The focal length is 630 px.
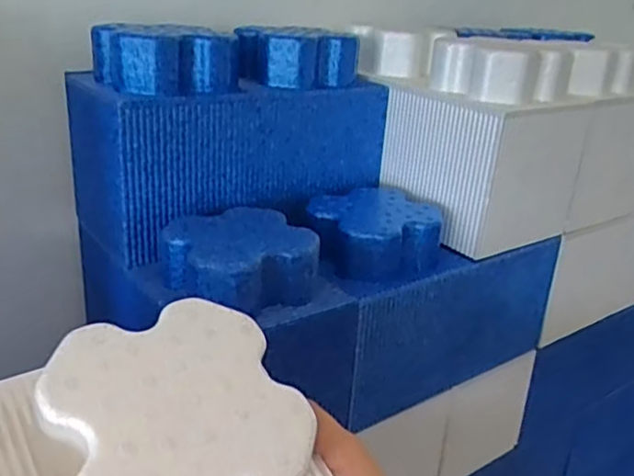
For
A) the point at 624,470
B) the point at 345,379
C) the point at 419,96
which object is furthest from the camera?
the point at 624,470

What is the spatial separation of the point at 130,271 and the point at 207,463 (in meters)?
0.320

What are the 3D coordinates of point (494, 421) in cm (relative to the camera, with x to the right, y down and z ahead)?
(21.9, 22.5, 76.9)

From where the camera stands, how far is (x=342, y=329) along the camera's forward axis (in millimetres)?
540

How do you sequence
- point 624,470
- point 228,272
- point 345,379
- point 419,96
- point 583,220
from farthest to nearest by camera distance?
point 624,470
point 583,220
point 419,96
point 345,379
point 228,272

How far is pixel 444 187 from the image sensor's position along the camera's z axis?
2.113 feet

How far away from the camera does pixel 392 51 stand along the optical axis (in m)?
0.694

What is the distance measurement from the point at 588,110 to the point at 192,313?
1.618ft

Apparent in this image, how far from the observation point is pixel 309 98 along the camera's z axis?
0.615m

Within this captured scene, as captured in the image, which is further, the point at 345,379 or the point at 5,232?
the point at 5,232

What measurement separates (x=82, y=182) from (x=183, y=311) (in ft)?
1.198

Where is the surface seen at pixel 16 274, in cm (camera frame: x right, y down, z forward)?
(-33.1, 4.0, 68.8)

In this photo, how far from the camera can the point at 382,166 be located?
70.6 centimetres

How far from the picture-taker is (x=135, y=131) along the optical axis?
527 mm

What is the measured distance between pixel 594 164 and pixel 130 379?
0.560m

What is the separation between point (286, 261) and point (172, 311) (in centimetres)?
17.8

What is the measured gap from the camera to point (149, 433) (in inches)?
11.20

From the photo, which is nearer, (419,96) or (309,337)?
(309,337)

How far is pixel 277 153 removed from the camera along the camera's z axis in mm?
622

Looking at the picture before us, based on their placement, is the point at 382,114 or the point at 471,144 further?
the point at 382,114

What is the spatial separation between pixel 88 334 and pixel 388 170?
1.490 feet

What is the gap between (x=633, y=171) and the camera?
71.5 centimetres

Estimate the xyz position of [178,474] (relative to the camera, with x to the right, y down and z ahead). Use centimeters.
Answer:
(-6.1, 10.4, 27.4)
